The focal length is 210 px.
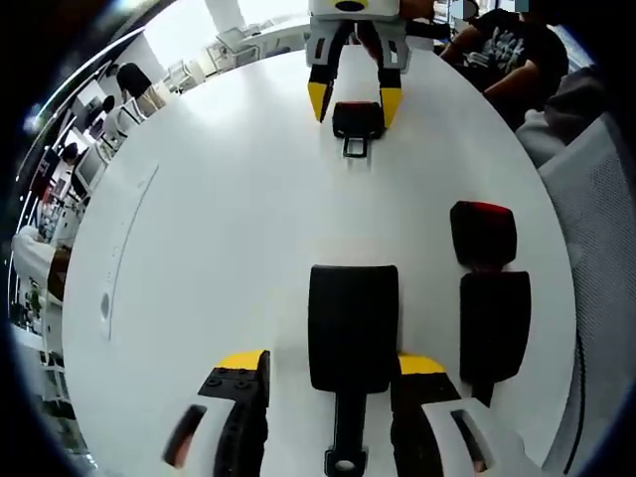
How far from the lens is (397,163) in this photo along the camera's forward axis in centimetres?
16.8

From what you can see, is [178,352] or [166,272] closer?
[178,352]

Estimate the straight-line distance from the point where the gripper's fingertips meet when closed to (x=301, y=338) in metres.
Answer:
0.024

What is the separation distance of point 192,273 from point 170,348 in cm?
7.5

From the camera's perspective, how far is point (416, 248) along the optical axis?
138 millimetres

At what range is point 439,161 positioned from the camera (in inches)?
6.42

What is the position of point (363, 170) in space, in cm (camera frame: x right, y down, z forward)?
(3.0, -7.1, 16.9)

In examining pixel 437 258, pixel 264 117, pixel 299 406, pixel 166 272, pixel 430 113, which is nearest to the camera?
pixel 299 406

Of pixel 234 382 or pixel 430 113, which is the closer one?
pixel 234 382

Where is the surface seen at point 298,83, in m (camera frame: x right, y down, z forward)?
(-0.048, -0.279, 0.262)

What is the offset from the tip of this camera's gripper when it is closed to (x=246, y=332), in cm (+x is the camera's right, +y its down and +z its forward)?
(-6.1, -0.2, 1.9)

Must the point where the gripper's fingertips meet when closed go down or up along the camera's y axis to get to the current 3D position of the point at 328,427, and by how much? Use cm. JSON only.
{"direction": "down", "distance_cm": 5.6}

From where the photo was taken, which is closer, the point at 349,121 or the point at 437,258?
the point at 437,258

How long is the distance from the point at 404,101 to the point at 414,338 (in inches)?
10.49

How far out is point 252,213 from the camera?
0.559 feet

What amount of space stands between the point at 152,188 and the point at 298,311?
30.3cm

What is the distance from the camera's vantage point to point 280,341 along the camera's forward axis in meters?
0.129

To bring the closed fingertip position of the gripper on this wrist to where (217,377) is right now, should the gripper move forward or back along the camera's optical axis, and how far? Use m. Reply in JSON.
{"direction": "back", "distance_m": 0.038}

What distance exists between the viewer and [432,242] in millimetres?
138

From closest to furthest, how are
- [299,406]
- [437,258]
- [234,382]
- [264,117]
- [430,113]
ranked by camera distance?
1. [234,382]
2. [299,406]
3. [437,258]
4. [430,113]
5. [264,117]

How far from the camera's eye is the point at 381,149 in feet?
0.577

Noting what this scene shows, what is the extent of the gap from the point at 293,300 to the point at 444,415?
4.46 inches

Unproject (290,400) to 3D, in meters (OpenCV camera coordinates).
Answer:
(-0.025, 0.098, 0.114)

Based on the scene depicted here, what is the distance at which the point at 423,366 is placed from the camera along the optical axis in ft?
0.264

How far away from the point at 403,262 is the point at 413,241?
18mm

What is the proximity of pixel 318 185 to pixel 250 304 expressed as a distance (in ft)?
0.357

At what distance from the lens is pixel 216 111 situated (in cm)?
27.9
